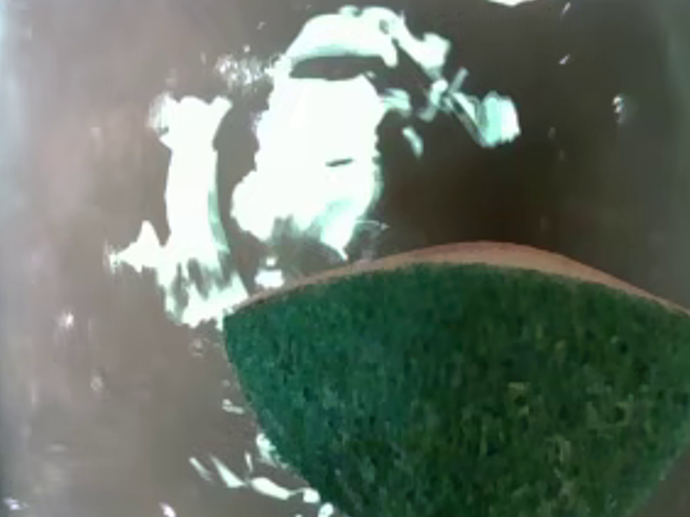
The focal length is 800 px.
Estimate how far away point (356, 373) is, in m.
0.081
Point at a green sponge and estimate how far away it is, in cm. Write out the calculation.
Pixel: (475, 393)
Edge pixels: (335, 504), (616, 283)
Apparent size = sqrt((616 - 335)**2 + (504 - 283)**2) = 357 px
Actual size ~ 3.8 cm
Depth = focal length * actual size / apparent size = 800 * 3.8 / 357 = 8.5 cm
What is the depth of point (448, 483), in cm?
7.7
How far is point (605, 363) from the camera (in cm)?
8.1
